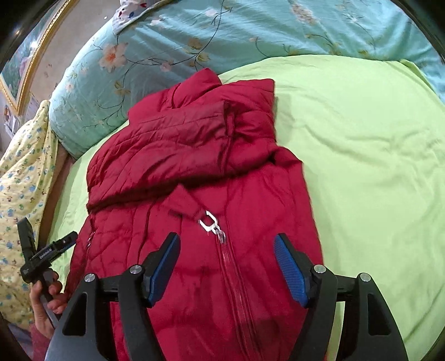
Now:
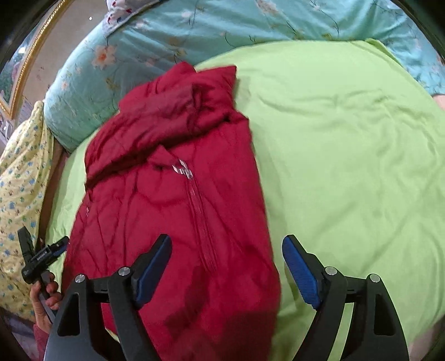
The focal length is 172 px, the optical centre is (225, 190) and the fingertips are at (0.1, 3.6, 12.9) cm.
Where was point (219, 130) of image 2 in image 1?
[262, 174]
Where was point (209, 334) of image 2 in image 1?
out of view
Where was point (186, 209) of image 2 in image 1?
[220, 283]
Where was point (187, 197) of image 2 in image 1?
[220, 267]
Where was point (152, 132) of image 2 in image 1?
[169, 164]
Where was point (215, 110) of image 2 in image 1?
[253, 142]
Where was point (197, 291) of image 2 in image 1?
out of view
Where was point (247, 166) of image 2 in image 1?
[308, 238]
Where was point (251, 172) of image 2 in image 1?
[313, 248]
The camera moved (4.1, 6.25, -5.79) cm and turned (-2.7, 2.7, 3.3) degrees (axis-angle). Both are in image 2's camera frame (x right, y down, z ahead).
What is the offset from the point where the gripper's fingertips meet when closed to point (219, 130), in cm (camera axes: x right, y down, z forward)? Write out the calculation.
Match in image 1: (262, 174)
Lens distortion: small
With the camera's turn undone = (262, 174) rotated by (2.7, -2.7, -3.3) degrees = (253, 164)
Disparity in x = 253 - 219 = 34 px
Pixels from centre = 253 - 225 = 28 px
Depth = (focal length * move right - pixels from centre * move ahead) / disparity = (172 * 4.1 - 28 * (-5.79)) / 34 = (705.2 - (-162.12)) / 34 = 867.32 / 34 = 25.5 cm
Right of the camera ~ -0.9 cm
Down from the camera ~ -9.3 cm
Offset = (right, down, depth) - fingertips = (-0.9, -9.3, 25.5) - (0.1, 3.6, 12.9) = (-1.0, -12.9, 12.6) cm
If I closed now, would that point be between the fingertips? no
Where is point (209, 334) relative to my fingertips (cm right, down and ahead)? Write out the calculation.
Match in image 1: out of view, so can't triangulate
Depth ~ 11.9 cm
Right of the camera ~ -1.5 cm
Down from the camera ~ 13.6 cm
Offset = (right, down, depth) - fingertips = (-1.5, 13.6, 11.9) - (0.1, 3.6, 12.9) = (-1.6, 10.0, -1.0) cm
If I closed now, would that point be between the fingertips? no
